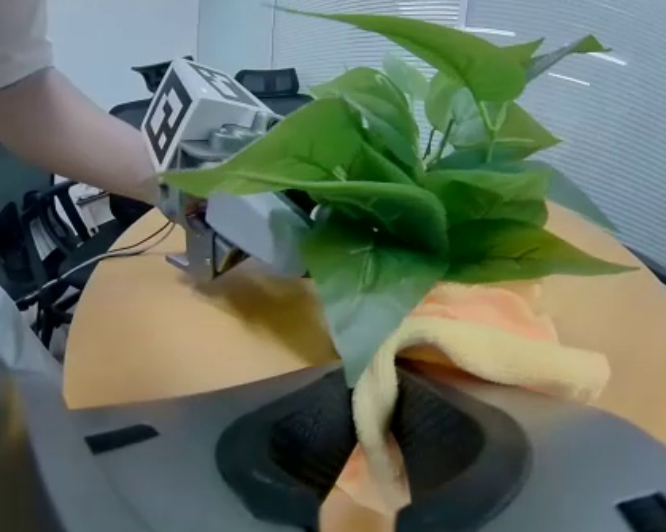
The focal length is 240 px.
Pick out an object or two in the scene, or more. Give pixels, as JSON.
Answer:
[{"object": "yellow-orange cloth", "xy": [493, 350]}]

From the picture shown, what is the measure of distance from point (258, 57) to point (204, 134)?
1.661m

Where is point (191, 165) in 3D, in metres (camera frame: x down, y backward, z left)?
(-0.063, -0.143, 0.095)

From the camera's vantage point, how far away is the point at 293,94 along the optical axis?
43.37 inches

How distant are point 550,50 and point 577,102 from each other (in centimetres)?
21.7

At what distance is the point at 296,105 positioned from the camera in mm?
1098

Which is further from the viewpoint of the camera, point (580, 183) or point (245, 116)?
point (580, 183)

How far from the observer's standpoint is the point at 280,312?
0.241 meters

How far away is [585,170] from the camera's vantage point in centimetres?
54.4

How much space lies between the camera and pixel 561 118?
0.520 m

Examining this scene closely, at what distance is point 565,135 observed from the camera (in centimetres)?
54.2

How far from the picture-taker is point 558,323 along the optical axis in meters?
0.202

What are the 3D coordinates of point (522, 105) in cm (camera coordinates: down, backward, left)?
(-58.5, -59.1, -67.5)

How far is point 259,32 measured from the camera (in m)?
1.109

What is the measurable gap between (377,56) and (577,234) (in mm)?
1047

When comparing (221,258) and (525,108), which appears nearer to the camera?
(221,258)

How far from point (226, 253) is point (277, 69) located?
4.989ft
